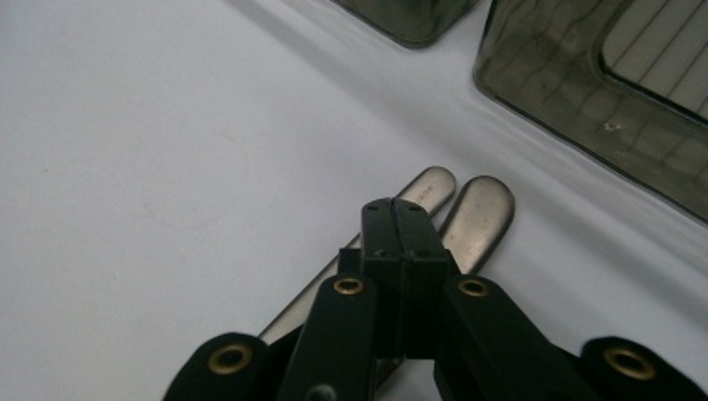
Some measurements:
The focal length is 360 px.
- depth reading for the spot at (647, 50): 5.4 inches.
- nearer item, the spot at (308, 142) vs the spot at (418, 231): The spot at (418, 231).
- depth to the spot at (640, 238): 4.3 inches.
- the spot at (239, 223) distance from lens: 4.8 inches.
